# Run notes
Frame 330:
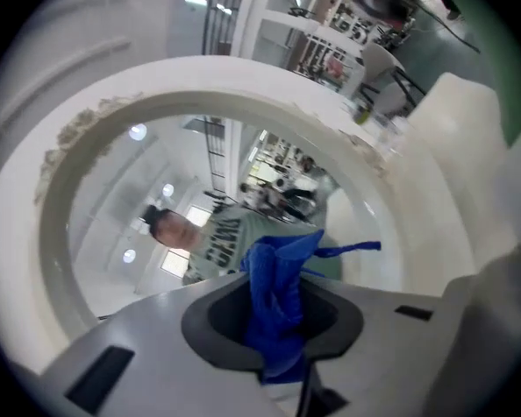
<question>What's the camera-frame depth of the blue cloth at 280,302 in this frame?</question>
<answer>84 millimeters</answer>
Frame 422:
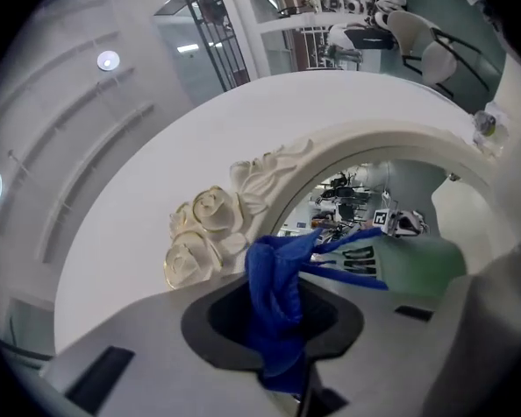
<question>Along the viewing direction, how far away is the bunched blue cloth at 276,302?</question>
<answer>79 millimeters</answer>
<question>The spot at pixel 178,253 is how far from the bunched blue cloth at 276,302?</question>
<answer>79 millimeters</answer>
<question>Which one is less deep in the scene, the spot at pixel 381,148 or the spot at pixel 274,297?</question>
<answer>the spot at pixel 274,297</answer>
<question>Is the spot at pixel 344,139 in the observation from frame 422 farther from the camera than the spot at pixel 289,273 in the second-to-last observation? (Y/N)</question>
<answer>Y</answer>
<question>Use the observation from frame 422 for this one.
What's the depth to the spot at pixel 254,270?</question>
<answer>83 millimeters</answer>
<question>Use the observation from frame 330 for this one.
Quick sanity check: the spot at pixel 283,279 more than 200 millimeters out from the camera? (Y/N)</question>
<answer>N</answer>
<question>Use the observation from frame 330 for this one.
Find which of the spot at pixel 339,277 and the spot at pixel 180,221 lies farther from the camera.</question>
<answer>the spot at pixel 180,221</answer>
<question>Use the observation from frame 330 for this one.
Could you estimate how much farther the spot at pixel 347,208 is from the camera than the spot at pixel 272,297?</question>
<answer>467 millimeters</answer>
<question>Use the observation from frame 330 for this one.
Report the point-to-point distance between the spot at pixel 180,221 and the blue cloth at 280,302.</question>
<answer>643 millimeters</answer>
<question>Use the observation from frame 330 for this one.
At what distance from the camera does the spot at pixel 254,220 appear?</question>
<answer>588 millimeters</answer>
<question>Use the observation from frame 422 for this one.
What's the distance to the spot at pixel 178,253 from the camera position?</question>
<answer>90 millimeters</answer>
